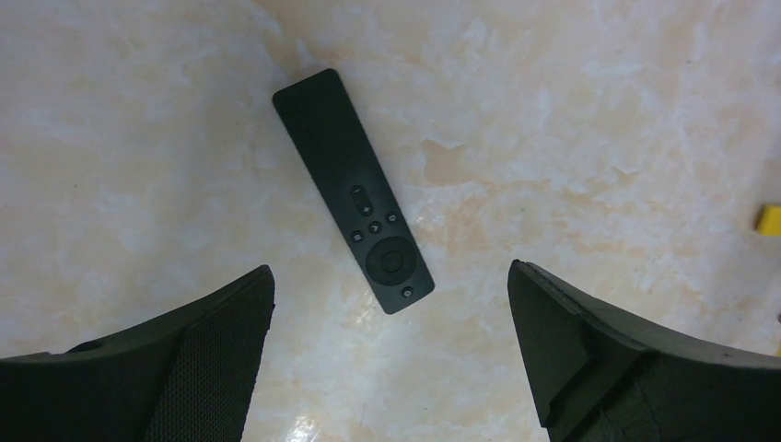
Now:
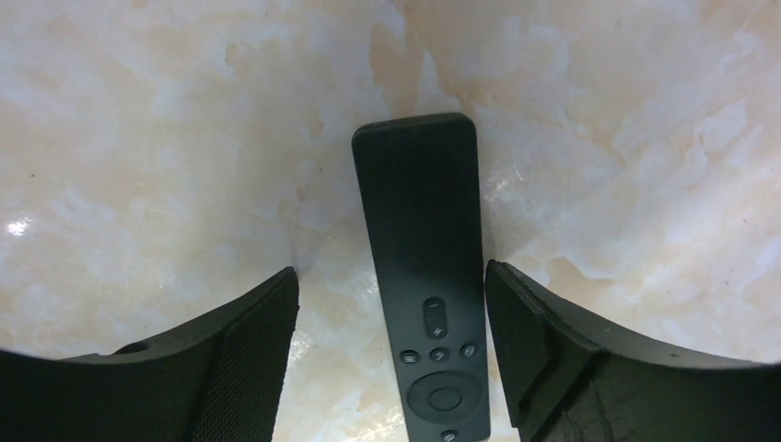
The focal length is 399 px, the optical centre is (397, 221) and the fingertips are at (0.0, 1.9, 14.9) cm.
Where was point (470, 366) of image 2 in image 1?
[398, 231]
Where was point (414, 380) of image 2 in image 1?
[367, 254]
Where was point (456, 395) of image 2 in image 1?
[398, 255]
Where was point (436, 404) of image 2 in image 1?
[388, 268]
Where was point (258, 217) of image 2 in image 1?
[230, 170]
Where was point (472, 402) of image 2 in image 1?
[411, 258]
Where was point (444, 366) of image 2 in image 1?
[381, 235]
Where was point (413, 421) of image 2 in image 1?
[379, 290]
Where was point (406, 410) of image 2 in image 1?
[372, 284]
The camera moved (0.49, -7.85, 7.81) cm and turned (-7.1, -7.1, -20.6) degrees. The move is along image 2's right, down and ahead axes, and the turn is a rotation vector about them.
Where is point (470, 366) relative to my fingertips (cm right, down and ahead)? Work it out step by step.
Same point in image 1: (398, 231)
Lens distortion: small
Corrected for the turn = (398, 231) rotated by (7.1, 7.1, 20.6) degrees = (452, 191)
Parallax in y = 191 − 366 = -175 px
Pixels from centre = 191 − 221 = -30 px
Depth = (focal length × move down − pixels from centre × move ahead) ÷ parallax = (399 × (-7.85) − (-30) × 7.81) ÷ (-175) = (-3132.15 − (-234.3)) ÷ (-175) = -2897.85 ÷ (-175) = 16.6 cm
Right of the camera = (x − centre x) × depth ÷ focal length = (470 − 397) × 16.6 ÷ 399 = 3.0 cm
Down from the camera = (y − centre y) × depth ÷ focal length = (366 − 221) × 16.6 ÷ 399 = 6.0 cm
From the fingertips = (right, down, depth) − fingertips = (3.0, 6.0, 16.6) − (0.0, 1.9, 14.9) = (3.0, 4.1, 1.7) cm
Is that point where the fingertips would close? no
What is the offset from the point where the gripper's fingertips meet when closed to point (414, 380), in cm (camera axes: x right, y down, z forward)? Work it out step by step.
Same point in image 1: (367, 254)
Lens distortion: small
Corrected for the turn = (367, 254) rotated by (7.1, 7.1, 20.6) degrees = (415, 202)
Parallax in y = 202 − 380 = -178 px
Pixels from centre = 202 − 221 = -19 px
Depth = (focal length × move down − pixels from centre × move ahead) ÷ parallax = (399 × (-7.85) − (-19) × 7.81) ÷ (-178) = (-3132.15 − (-148.39)) ÷ (-178) = -2983.76 ÷ (-178) = 16.8 cm
Right of the camera = (x − centre x) × depth ÷ focal length = (414 − 397) × 16.8 ÷ 399 = 0.7 cm
Down from the camera = (y − centre y) × depth ÷ focal length = (380 − 221) × 16.8 ÷ 399 = 6.7 cm
From the fingertips = (right, down, depth) − fingertips = (0.7, 6.7, 16.8) − (0.0, 1.9, 14.9) = (0.7, 4.8, 1.9) cm
Is that point where the fingertips would close? no
